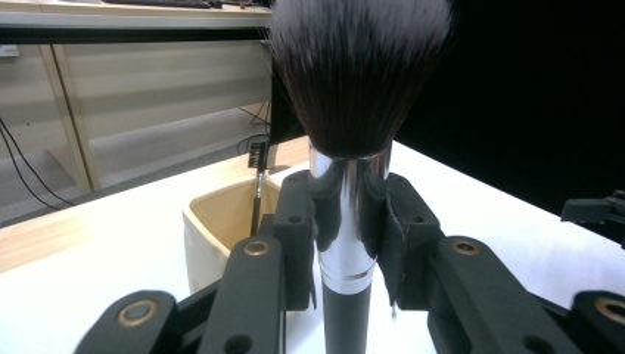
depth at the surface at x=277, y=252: 6.9 centimetres
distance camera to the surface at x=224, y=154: 184.9 centimetres
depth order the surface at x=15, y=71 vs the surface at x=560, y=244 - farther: the surface at x=15, y=71
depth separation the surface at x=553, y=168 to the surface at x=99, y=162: 59.9 centimetres
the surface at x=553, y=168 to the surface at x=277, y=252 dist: 98.6 centimetres
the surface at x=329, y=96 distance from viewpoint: 7.0 centimetres
